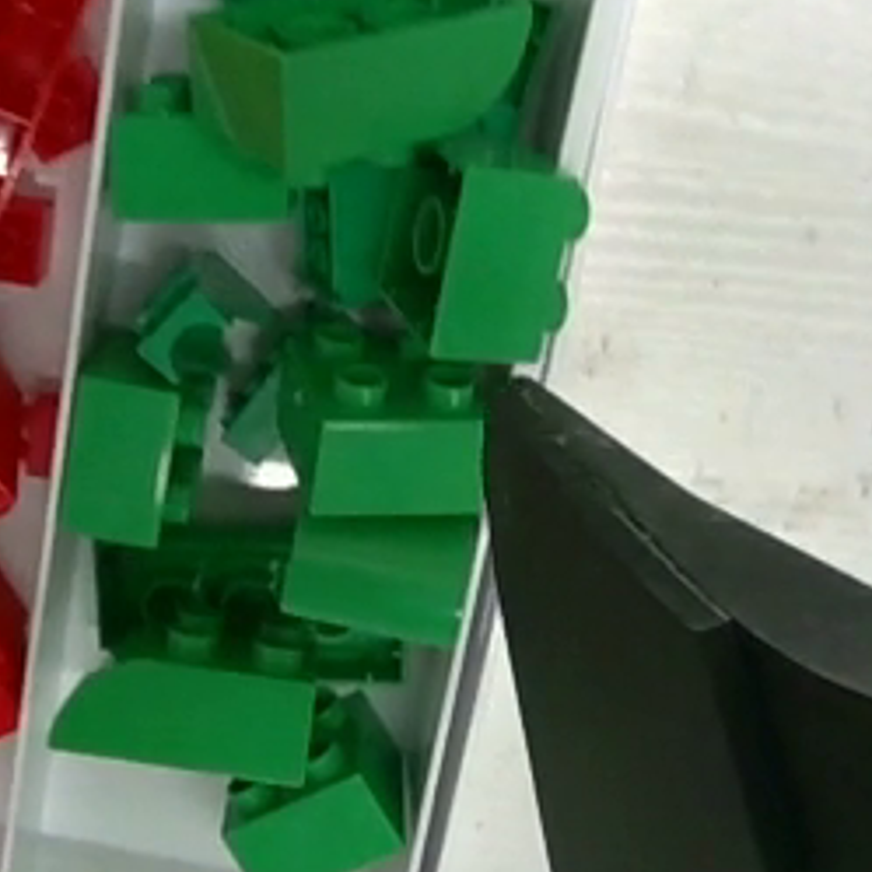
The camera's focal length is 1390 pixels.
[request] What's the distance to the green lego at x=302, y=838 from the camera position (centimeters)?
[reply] The green lego at x=302, y=838 sits about 26.9 centimeters away.
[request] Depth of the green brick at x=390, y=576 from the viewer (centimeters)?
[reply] That's 24.2 centimeters.
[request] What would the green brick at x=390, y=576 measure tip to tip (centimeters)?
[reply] That's around 3.1 centimeters.
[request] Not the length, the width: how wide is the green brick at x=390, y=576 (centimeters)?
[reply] Around 1.9 centimeters across.
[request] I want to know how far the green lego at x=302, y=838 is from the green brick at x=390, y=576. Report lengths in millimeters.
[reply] It's about 66 millimeters.
